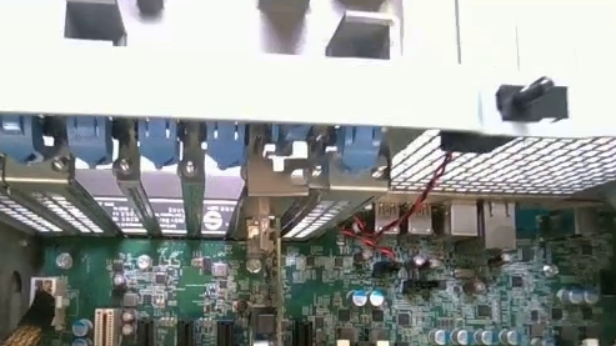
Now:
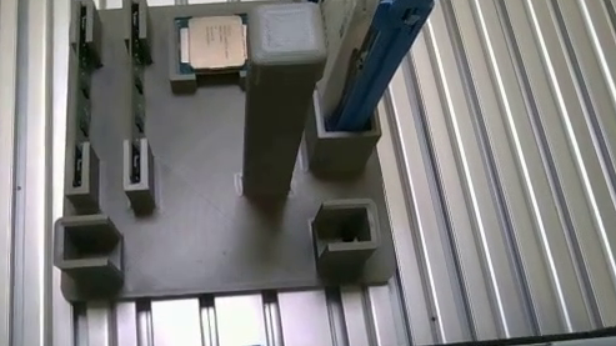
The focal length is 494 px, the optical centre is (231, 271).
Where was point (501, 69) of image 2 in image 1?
out of view
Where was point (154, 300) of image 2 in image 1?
hidden
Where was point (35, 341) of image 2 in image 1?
hidden
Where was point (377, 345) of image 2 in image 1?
hidden
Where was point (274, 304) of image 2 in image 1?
hidden
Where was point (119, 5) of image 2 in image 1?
out of view
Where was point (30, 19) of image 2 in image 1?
out of view
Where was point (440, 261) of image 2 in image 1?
hidden
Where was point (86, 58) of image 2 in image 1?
out of view
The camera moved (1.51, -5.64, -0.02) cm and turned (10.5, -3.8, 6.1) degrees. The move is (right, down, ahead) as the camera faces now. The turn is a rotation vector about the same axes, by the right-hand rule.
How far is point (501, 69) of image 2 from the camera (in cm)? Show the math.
Same point in image 1: out of view, so can't triangulate
Depth by eye ≈ 35.8 cm
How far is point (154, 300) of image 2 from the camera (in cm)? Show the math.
Same point in image 1: hidden, so can't triangulate
Depth by eye ≈ 30.5 cm
